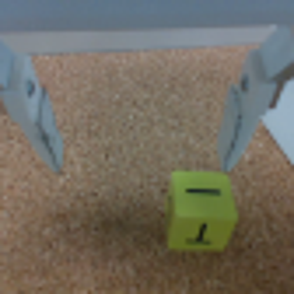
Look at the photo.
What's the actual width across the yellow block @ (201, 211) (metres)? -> 0.037 metres
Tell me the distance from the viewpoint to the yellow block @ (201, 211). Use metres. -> 0.202 metres
